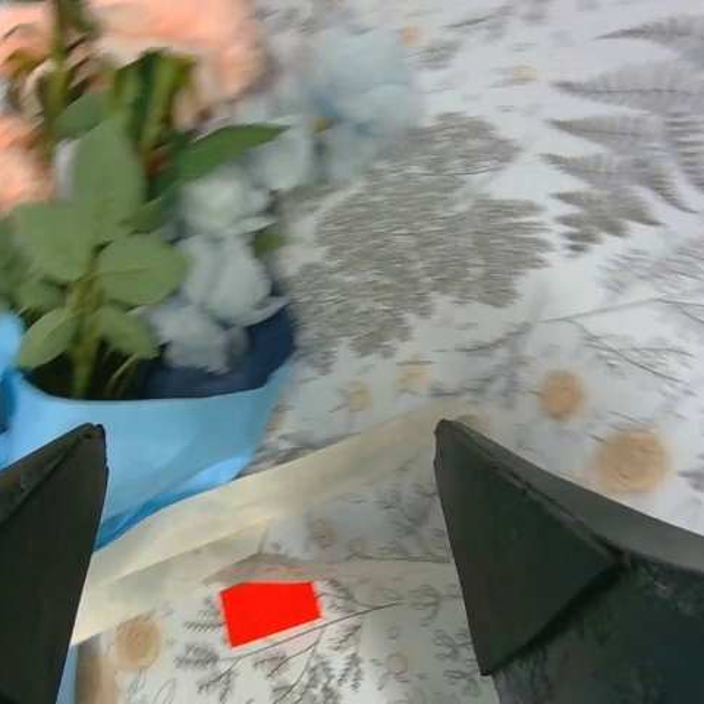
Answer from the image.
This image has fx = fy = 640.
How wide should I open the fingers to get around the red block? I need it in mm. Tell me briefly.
I'd say 25 mm.
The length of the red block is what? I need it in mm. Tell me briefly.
45 mm, roughly.
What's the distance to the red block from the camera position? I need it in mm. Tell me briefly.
It's roughly 297 mm from the lens.
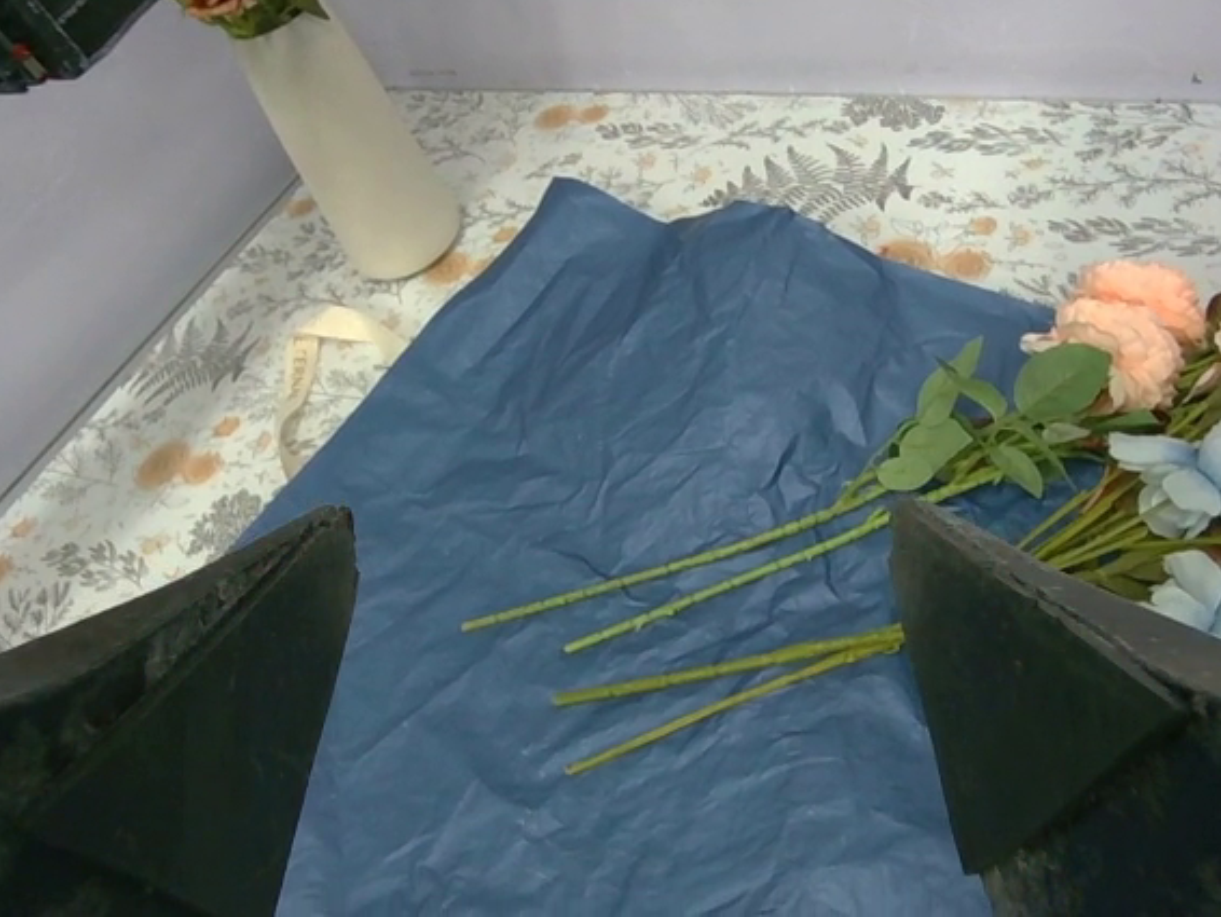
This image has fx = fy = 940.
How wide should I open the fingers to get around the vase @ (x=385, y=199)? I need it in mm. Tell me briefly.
I'd say 86 mm.
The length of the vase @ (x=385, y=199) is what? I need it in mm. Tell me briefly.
206 mm, roughly.
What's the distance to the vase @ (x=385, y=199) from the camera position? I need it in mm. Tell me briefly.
It's roughly 710 mm from the lens.
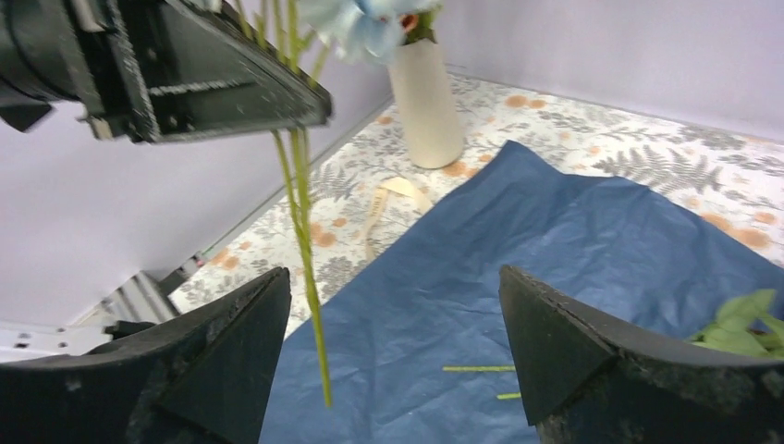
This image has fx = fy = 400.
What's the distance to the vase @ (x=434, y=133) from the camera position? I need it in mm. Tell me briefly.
It's roughly 628 mm from the lens.
